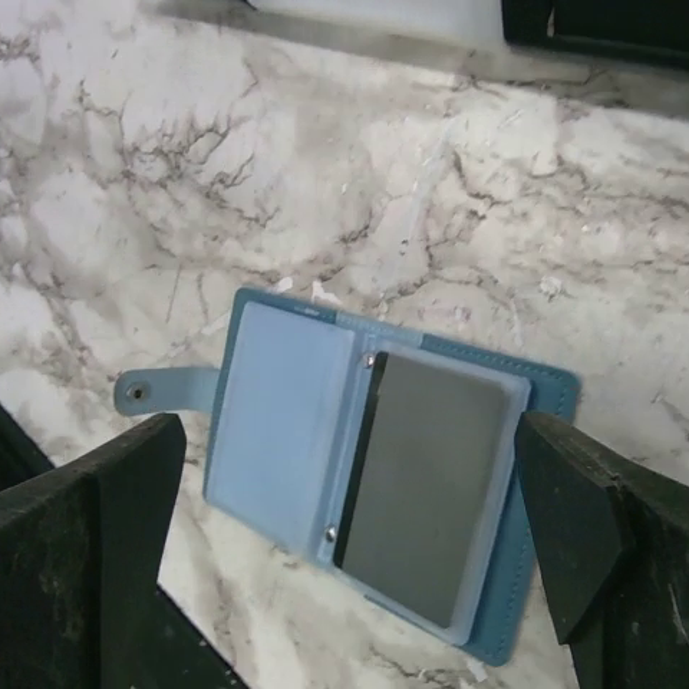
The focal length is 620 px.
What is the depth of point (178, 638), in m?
0.309
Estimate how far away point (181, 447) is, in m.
0.143
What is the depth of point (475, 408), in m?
0.209
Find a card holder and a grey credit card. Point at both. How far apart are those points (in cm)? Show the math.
Card holder: at (359, 455), depth ~ 23.6 cm
Grey credit card: at (435, 409), depth ~ 21.8 cm
Offset in the image plane ~ 3.3 cm
Depth offset = 23.6 - 21.8 = 1.8 cm
Straight-line distance = sqrt(offset in the image plane**2 + depth offset**2) = sqrt(3.3**2 + 1.8**2) = 3.8 cm
